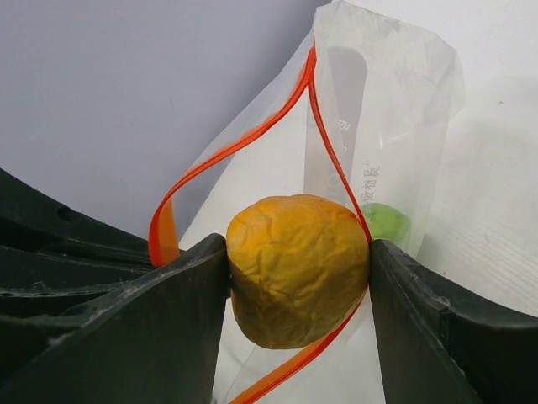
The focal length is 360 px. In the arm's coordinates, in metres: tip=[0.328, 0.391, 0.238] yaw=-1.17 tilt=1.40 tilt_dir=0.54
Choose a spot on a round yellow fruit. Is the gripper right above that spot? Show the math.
Round yellow fruit: pixel (297, 244)
Spot straight below the gripper: (299, 244)
Gap right in the picture ≈ 0.018 m
Gap up in the picture ≈ -0.010 m
Picture right, in the arm's axes = (cos(yaw), sin(yaw)) = (cos(-1.17), sin(-1.17)) = (0.390, -0.921)
Picture up, in the arm's axes = (-sin(yaw), cos(yaw)) = (0.921, 0.390)
Move = gap right * picture right + gap up * picture up = 0.018 * (0.390, -0.921) + (-0.010) * (0.921, 0.390) = (-0.002, -0.020) m
Goal = tip + move = (0.328, 0.391) + (-0.002, -0.020) = (0.326, 0.371) m
Distance to move = sqrt((-0.002)^2 + (-0.020)^2) = 0.02010 m
Lined up (within 0.02 m)? 0.02010 >= 0.02, so no
